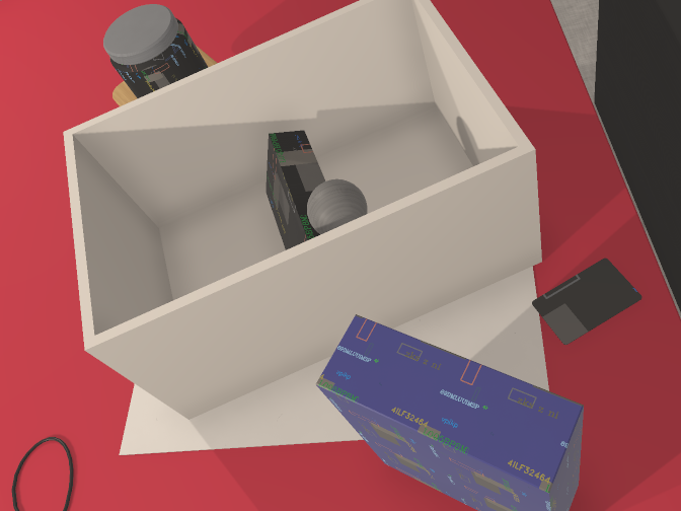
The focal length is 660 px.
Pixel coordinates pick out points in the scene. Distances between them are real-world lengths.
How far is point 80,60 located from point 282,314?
2.250 ft

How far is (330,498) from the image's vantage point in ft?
1.901

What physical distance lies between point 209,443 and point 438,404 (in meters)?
0.322

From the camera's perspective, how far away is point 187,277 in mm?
751

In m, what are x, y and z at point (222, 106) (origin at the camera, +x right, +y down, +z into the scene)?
(-0.122, -0.154, 0.696)

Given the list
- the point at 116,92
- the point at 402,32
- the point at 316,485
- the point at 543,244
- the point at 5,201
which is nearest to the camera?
the point at 316,485

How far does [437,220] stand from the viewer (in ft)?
1.748

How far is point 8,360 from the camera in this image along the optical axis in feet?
2.515

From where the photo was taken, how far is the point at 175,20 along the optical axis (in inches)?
28.21

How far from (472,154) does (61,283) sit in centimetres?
50.3

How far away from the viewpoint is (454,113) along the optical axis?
695 mm

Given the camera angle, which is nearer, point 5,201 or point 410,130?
point 410,130

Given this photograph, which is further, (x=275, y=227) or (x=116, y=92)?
(x=116, y=92)

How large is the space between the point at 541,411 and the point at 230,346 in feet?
0.976

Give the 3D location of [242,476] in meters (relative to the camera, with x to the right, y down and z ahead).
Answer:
(-0.089, 0.202, 0.614)

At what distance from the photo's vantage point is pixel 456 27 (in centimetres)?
85.0

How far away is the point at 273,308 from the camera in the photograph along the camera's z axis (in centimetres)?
55.7
